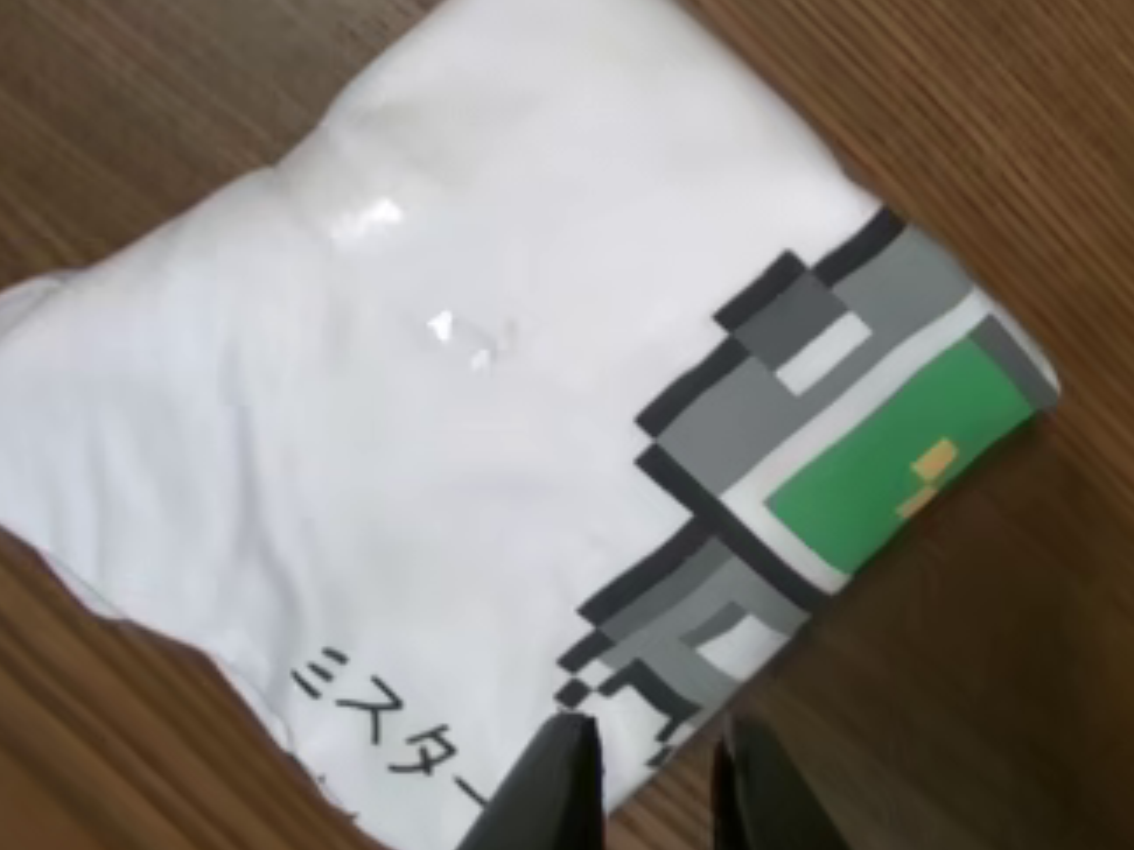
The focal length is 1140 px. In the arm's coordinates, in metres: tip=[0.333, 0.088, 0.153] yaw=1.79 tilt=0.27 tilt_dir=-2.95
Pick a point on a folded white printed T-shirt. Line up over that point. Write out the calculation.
Folded white printed T-shirt: at (460, 473)
Going straight down, the gripper lands at: (659, 422)
Gap right in the picture ~ -0.039 m
Gap up in the picture ~ -0.011 m
Picture right, in the arm's axes = (cos(yaw), sin(yaw)) = (cos(1.79), sin(1.79)) = (-0.217, 0.976)
Picture up, in the arm's axes = (-sin(yaw), cos(yaw)) = (-0.976, -0.217)
Move = gap right * picture right + gap up * picture up = -0.039 * (-0.217, 0.976) + (-0.011) * (-0.976, -0.217) = (0.019, -0.036) m
Goal = tip + move = (0.333, 0.088) + (0.019, -0.036) = (0.352, 0.052) m
Length of the move = sqrt(0.019**2 + (-0.036)**2) = 0.041 m
Already lined up (within 0.02 m)? 0.041 >= 0.02, so no
